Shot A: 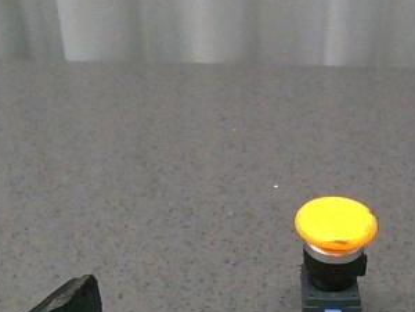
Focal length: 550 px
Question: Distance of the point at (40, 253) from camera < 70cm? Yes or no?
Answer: yes

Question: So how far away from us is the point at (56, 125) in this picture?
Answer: 55.0cm

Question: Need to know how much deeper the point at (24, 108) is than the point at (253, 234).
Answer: 21.7cm

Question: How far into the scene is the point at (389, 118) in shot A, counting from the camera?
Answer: 53.6cm

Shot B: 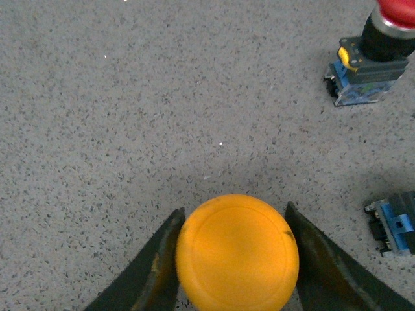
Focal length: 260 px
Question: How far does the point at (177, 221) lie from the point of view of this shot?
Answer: 8.5cm

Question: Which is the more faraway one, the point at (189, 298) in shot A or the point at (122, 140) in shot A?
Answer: the point at (122, 140) in shot A

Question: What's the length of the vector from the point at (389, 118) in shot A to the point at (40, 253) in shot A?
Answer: 34.8cm

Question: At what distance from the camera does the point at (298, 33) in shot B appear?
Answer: 22.7cm

